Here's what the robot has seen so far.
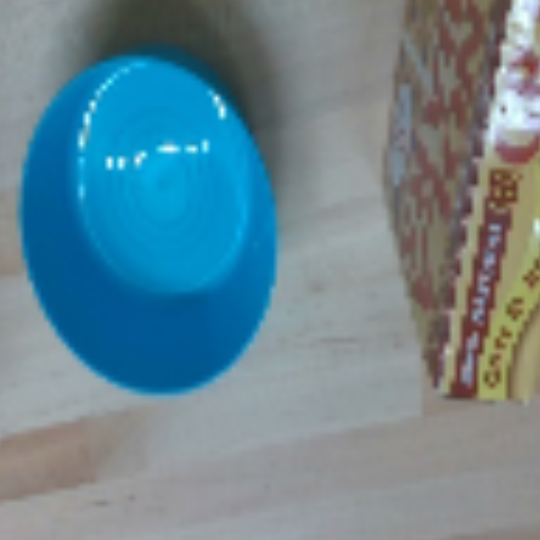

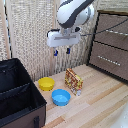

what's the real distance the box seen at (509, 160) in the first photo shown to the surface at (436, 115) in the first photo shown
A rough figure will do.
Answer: 0.05m
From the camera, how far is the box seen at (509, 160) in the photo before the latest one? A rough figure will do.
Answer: 0.21m
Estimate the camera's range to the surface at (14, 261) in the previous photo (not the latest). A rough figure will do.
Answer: 0.37m
